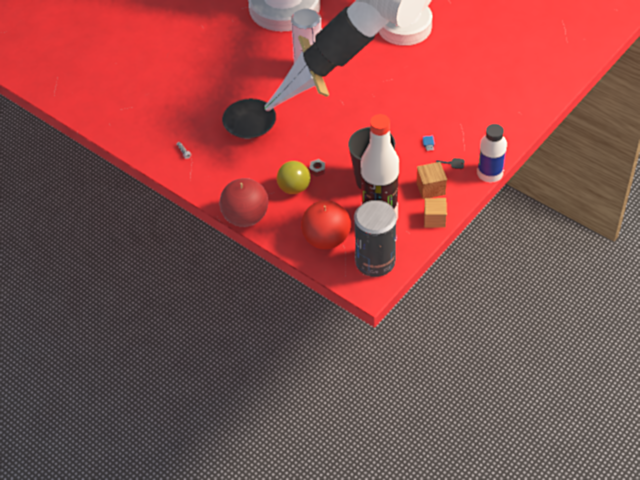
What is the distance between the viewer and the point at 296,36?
2.189 meters

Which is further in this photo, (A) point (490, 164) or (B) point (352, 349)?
(B) point (352, 349)

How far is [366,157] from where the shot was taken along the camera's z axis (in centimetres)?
193.6

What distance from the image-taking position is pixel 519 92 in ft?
7.322

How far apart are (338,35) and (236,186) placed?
11.70 inches

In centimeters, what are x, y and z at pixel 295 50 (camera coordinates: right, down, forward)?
(-4.4, -34.4, 222.2)

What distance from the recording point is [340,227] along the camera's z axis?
1976mm

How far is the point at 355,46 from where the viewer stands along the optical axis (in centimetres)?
197.5

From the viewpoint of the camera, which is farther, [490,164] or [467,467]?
[467,467]

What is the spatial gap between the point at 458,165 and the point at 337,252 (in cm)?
28.0

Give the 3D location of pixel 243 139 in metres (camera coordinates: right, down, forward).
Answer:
(-0.137, -0.179, 2.184)

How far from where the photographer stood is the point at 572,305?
288.4 centimetres

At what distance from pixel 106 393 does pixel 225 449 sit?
1.033ft

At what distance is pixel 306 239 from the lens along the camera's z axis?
78.76 inches

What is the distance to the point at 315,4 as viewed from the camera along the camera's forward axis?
92.55 inches

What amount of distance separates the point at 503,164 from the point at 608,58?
1.194 feet

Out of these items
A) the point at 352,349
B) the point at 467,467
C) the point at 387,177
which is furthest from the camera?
the point at 352,349
